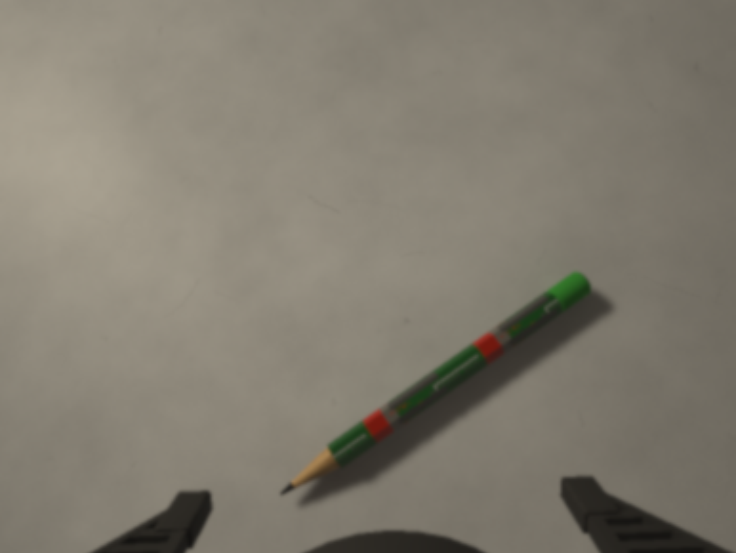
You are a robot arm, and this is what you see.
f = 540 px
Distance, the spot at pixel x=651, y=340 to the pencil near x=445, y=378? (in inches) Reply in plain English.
I'd say 3.3 in.
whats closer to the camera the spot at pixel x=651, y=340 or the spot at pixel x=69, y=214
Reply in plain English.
The spot at pixel x=651, y=340 is in front.
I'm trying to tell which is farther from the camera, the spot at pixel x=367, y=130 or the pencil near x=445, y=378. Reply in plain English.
The spot at pixel x=367, y=130 is more distant.
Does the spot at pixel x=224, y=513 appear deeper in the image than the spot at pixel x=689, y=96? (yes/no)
no
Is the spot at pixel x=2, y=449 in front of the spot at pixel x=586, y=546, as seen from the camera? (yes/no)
no
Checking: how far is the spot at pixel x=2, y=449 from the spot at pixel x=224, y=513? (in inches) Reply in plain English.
4.0 in
